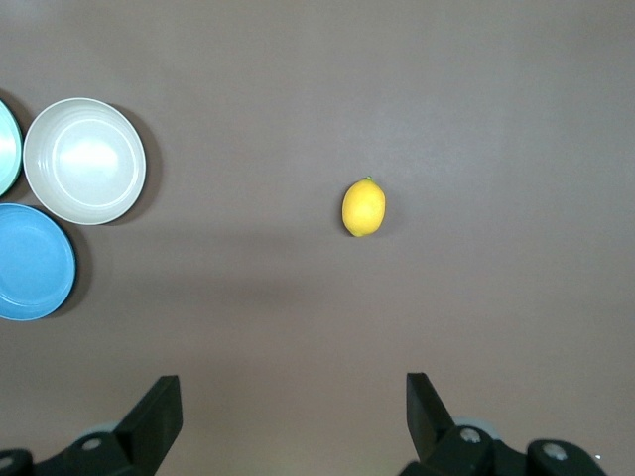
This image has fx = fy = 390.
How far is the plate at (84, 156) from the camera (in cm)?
59.3
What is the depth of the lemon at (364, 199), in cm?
58.2
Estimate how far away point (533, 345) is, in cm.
64.1
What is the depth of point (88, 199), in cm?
62.3
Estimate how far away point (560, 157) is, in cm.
60.0
